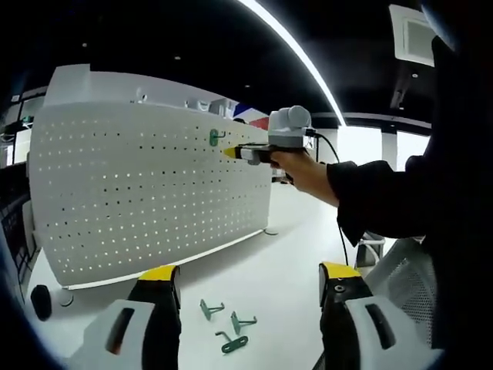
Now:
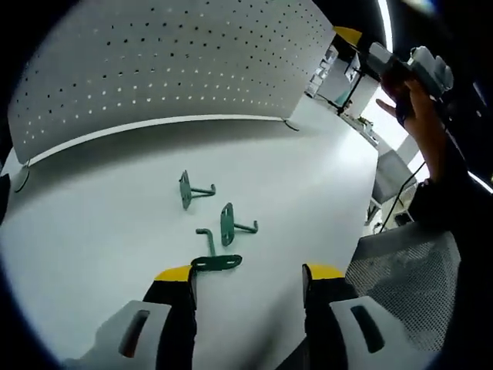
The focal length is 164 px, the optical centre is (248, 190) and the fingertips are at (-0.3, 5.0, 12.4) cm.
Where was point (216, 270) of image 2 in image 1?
[234, 349]
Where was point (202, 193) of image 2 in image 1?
[216, 309]
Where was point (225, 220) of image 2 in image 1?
[233, 321]
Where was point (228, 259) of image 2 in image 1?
[240, 340]
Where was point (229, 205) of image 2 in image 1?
[233, 312]
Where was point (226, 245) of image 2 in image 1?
[237, 334]
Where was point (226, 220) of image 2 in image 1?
[234, 320]
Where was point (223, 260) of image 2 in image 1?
[237, 342]
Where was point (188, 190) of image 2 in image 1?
[206, 310]
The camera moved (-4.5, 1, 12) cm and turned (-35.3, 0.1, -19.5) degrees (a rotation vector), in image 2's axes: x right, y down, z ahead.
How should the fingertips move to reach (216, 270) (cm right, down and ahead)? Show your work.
In image 1: (234, 349)
Lens distortion: too large to triangulate
Depth ≈ 13.3 cm
Right of the camera ≈ -2.8 cm
Down from the camera ≈ 7.2 cm
From the fingertips = (right, down, depth) − fingertips = (-2.8, 7.2, 13.3) − (-0.3, 5.0, 12.4) = (-2.5, 2.2, 0.9) cm
Would the fingertips close on that exact spot? no
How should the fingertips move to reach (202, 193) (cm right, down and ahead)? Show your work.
In image 1: (216, 309)
Lens distortion: too large to triangulate
Depth ≈ 18.6 cm
Right of the camera ≈ -5.4 cm
Down from the camera ≈ 0.4 cm
From the fingertips = (right, down, depth) − fingertips = (-5.4, 0.4, 18.6) − (-0.3, 5.0, 12.4) = (-5.1, -4.6, 6.2) cm
Would the fingertips close on that exact spot? no
